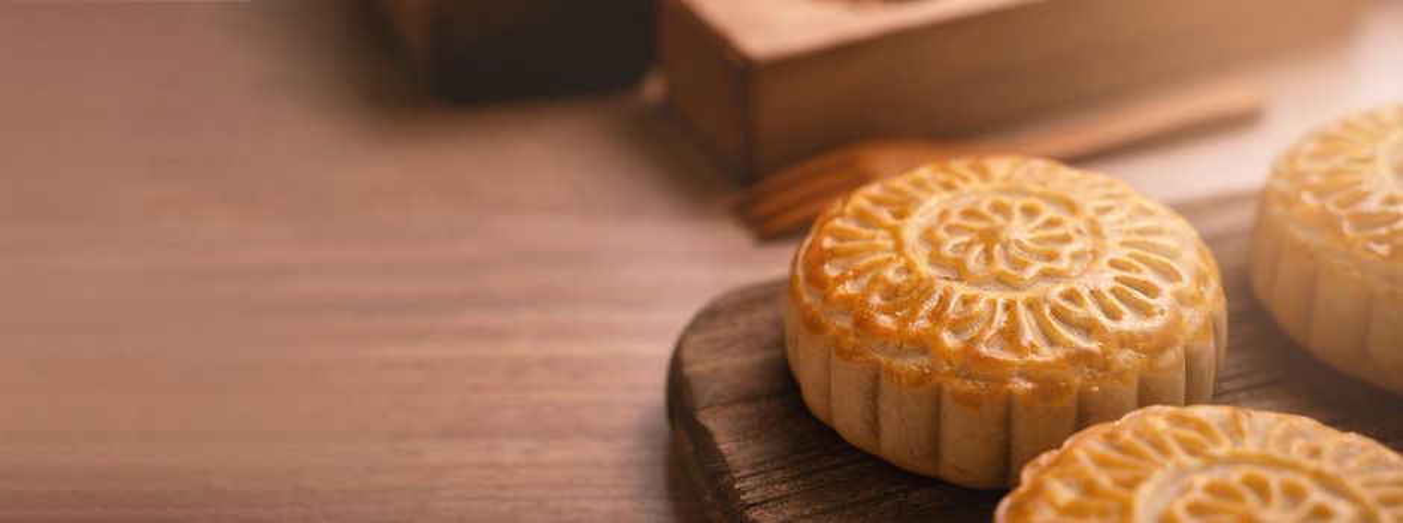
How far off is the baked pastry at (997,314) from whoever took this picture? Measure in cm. It's about 37.9 cm away.
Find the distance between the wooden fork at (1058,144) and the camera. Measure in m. The camera is 0.489 m from the wooden fork at (1058,144).
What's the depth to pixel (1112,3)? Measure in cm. I'd say 48.8 cm.
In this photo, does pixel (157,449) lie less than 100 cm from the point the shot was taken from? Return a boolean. true
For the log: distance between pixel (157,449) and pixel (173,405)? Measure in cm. Around 1.4 cm, point to point.
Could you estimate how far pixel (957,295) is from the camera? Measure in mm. Estimated at 383 mm.
